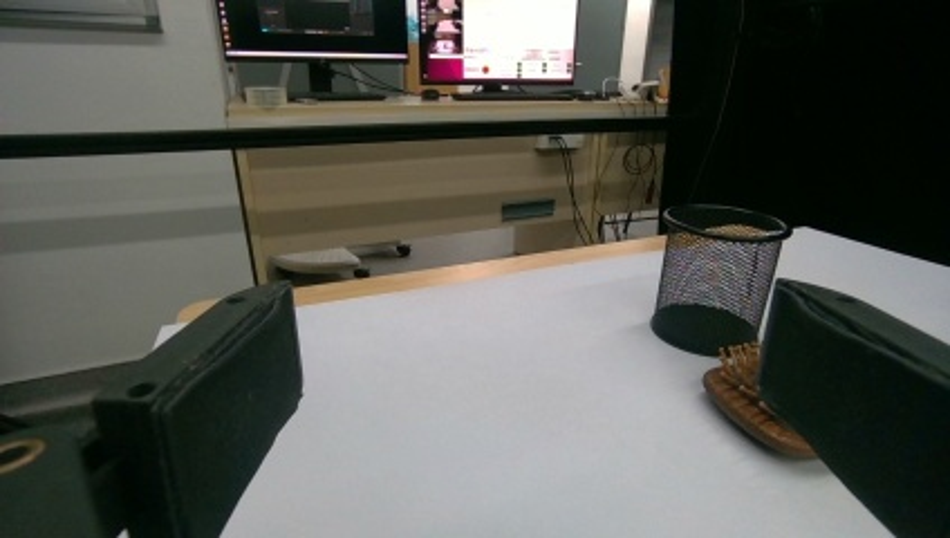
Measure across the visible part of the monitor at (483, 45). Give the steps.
True span ≈ 59.9 cm
Edge pixels: (420, 45), (574, 45)
Span in the image = 574 − 420 = 154 px
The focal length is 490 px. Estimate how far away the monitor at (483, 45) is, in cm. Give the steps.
Distance from the camera = focal length × true span ÷ span in the image = 490 × 59.9 ÷ 154 = 190.6 cm
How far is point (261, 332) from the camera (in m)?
0.075
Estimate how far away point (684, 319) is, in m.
0.377
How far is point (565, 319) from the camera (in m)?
0.432
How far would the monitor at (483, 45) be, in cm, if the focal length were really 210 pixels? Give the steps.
Distance from the camera = focal length × true span ÷ span in the image = 210 × 59.9 ÷ 154 = 81.7 cm
